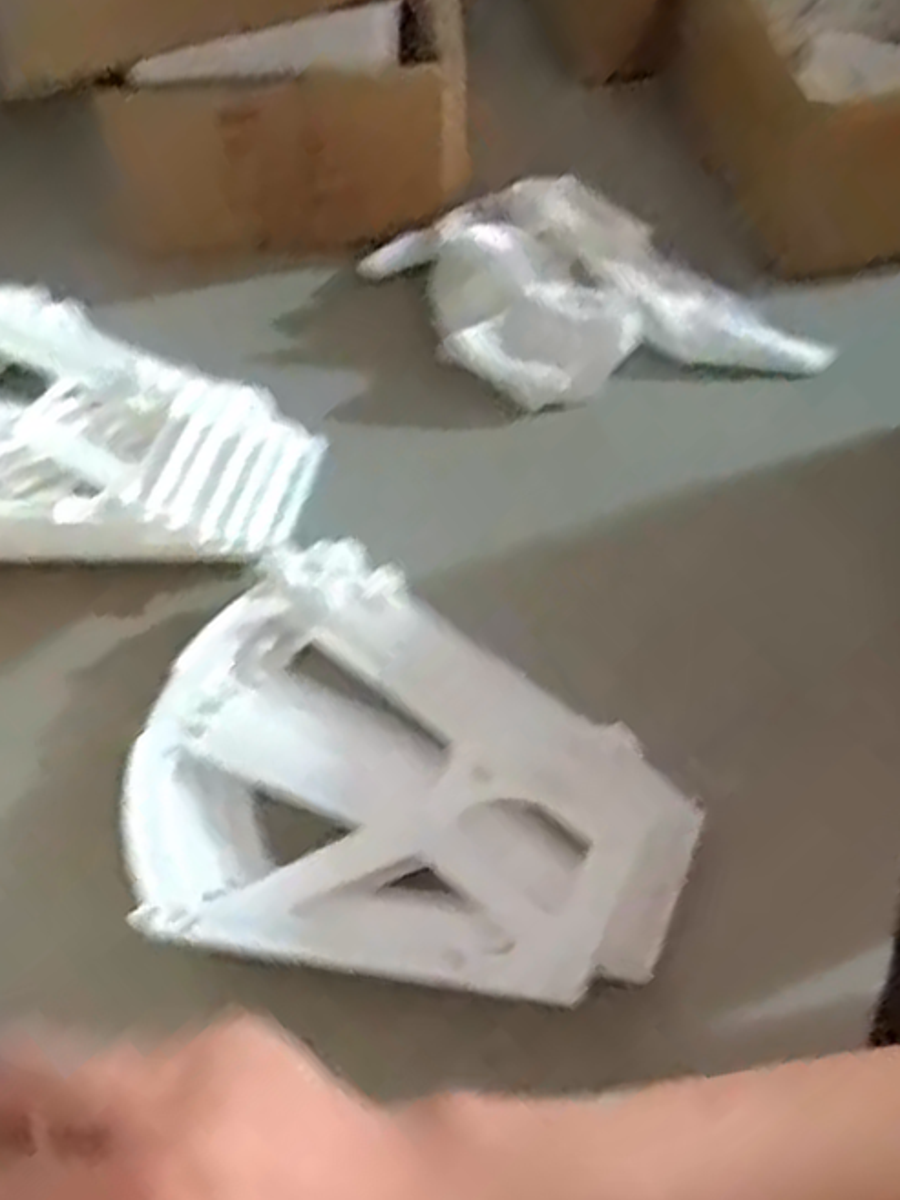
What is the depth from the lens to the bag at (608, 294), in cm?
86.1
